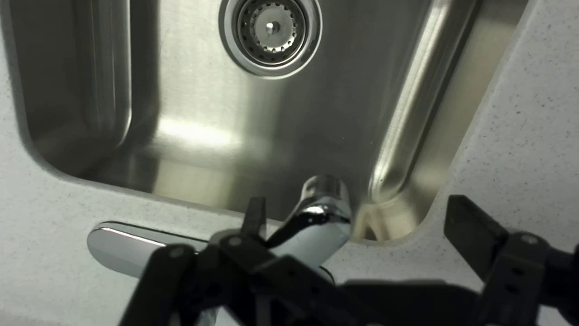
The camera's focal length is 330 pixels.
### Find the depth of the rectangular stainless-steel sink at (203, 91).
~43.2 cm.

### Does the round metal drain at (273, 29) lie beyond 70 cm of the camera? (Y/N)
N.

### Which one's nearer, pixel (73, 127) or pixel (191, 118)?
Pixel (73, 127).

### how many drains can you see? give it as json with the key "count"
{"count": 1}

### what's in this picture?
it's a view looking down at a stainless-steel sink with a chrome faucet, set in a pale speckled countertop, with black gripper parts at the bottom edge.

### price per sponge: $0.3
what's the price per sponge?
the price is $0.3 per sponge.

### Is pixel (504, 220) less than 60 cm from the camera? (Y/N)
Y.

